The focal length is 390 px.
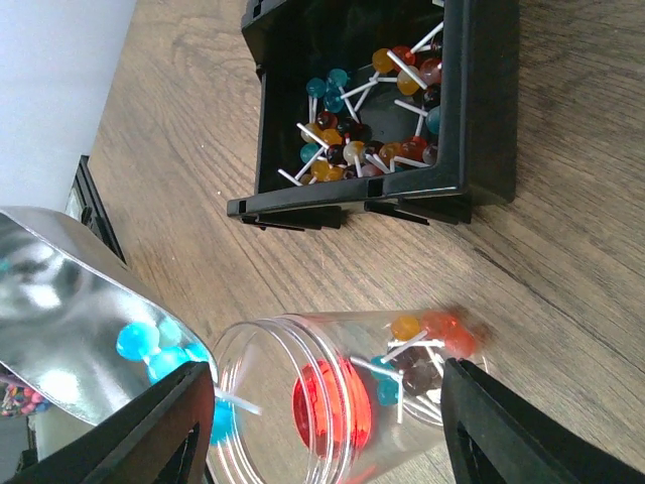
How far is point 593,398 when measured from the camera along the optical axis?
0.526 ft

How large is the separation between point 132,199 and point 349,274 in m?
0.413

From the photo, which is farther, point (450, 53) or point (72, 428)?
point (72, 428)

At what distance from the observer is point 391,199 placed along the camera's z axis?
0.148 meters

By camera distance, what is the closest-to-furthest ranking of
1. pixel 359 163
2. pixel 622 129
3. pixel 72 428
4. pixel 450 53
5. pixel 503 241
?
pixel 450 53 < pixel 622 129 < pixel 503 241 < pixel 359 163 < pixel 72 428

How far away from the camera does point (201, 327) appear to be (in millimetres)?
386

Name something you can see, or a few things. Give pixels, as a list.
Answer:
- clear jar (332,342)
- black tray (484,111)

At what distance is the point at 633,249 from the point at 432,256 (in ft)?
0.292

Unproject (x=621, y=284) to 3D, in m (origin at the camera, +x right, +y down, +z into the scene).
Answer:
(0.122, 0.017, 0.158)

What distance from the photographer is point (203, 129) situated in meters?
0.423

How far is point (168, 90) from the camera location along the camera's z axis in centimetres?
49.9

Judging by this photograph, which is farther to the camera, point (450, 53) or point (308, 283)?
point (308, 283)

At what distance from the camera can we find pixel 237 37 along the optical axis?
0.393m

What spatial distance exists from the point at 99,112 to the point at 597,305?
2.743 feet

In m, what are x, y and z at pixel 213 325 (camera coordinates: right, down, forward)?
(-0.101, 0.078, 0.369)

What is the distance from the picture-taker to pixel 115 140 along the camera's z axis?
63.0 cm

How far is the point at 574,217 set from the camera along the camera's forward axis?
0.172 metres

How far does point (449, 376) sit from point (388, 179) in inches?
3.10
